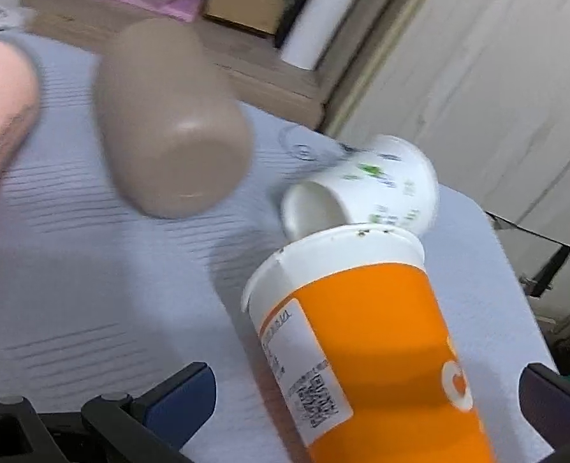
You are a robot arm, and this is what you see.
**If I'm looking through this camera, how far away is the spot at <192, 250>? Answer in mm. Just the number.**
246

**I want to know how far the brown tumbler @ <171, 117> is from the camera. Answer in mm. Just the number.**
213

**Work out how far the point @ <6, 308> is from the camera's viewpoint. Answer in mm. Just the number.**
176

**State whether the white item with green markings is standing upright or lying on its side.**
Lying on its side

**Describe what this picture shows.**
A close-up of an orange and white container with a printed label, with a brown tumbler-like object, a white item with green markings and part of a pinkish object behind it on a pale grey-blue surface, and dark gripper tips at the lower edges.

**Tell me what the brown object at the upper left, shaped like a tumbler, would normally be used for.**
Holding drinks

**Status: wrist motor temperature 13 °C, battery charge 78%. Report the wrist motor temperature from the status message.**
13 °C

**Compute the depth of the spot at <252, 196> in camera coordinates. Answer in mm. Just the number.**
298

